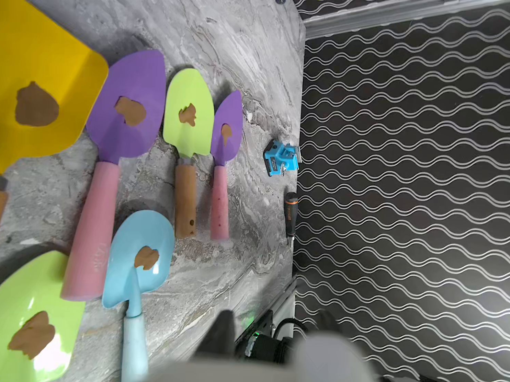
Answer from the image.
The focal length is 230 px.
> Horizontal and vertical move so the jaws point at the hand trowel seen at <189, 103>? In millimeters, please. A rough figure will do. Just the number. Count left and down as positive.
(+113, -53)
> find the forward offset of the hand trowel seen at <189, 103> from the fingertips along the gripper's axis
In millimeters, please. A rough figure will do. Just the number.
244
